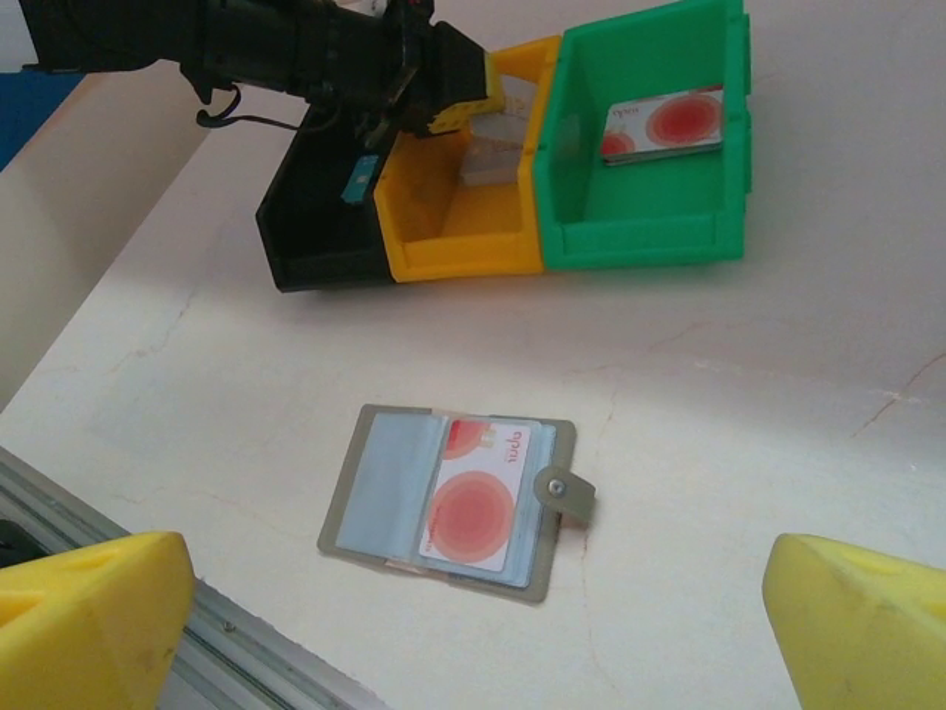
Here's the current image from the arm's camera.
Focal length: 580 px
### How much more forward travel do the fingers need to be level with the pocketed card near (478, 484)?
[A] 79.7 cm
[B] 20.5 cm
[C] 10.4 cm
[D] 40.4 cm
[B] 20.5 cm

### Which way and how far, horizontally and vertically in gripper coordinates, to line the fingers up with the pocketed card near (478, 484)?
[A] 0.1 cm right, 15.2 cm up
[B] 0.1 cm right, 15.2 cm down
[B] 0.1 cm right, 15.2 cm down

